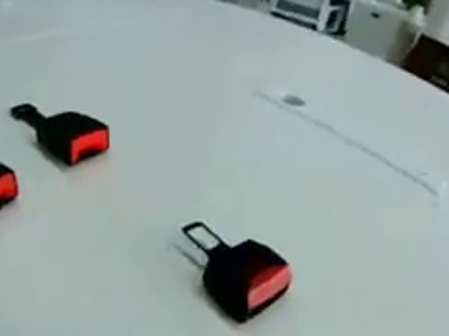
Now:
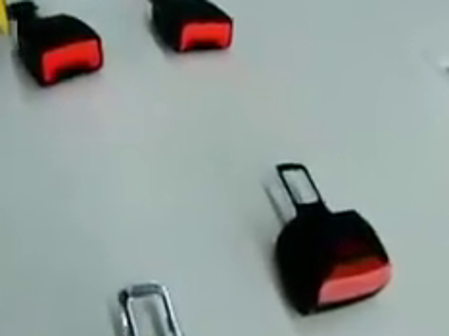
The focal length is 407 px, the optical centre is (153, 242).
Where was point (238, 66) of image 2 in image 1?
[122, 160]
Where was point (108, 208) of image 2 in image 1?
[71, 300]
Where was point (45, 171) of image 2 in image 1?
[10, 288]
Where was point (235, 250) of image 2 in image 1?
[175, 298]
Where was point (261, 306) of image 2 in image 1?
[209, 326]
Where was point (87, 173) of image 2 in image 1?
[43, 279]
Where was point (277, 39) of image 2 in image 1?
[141, 127]
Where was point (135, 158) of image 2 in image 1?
[74, 257]
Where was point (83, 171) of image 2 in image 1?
[40, 279]
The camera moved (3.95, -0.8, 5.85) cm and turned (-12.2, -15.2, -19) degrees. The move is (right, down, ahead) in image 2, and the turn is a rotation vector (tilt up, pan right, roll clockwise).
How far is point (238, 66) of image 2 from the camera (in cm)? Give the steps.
Match in image 1: (122, 160)
Lens distortion: too large to triangulate
Depth ≈ 29.2 cm
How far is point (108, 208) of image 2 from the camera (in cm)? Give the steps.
Match in image 1: (71, 300)
Lens distortion: small
With the camera's turn undone = (71, 300) rotated by (12.2, 15.2, 19) degrees = (179, 202)
Shift in x = 179 - 108 = 71 px
Pixels from centre = 179 - 153 = 26 px
Depth = (focal length · move right - pixels from centre · move ahead) / shift = (407 · 3.95 - 26 · 5.85) / 71 = (1607.65 - 152.1) / 71 = 1455.55 / 71 = 20.5 cm
